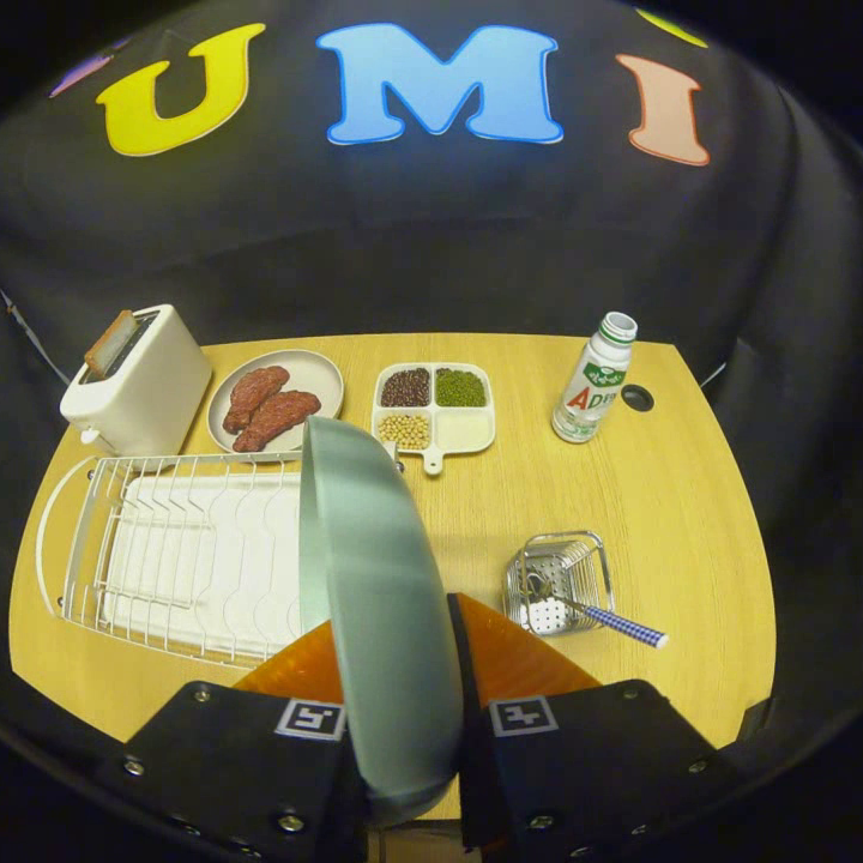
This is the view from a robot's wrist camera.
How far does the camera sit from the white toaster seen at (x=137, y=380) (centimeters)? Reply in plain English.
The depth of the white toaster seen at (x=137, y=380) is 36.8 centimeters.

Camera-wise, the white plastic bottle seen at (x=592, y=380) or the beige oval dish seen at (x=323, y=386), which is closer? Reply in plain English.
Checking the white plastic bottle seen at (x=592, y=380) against the beige oval dish seen at (x=323, y=386), the one with less depth is the white plastic bottle.

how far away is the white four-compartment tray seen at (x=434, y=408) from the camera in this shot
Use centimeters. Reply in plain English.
The white four-compartment tray seen at (x=434, y=408) is at a depth of 50.0 centimeters.

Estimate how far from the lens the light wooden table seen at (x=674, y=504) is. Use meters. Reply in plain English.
The distance between the lens and the light wooden table seen at (x=674, y=504) is 0.428 meters.

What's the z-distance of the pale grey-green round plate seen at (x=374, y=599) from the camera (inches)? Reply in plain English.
In this image, the depth of the pale grey-green round plate seen at (x=374, y=599) is roughly 3.1 inches.

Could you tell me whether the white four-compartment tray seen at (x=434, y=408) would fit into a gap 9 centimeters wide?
no

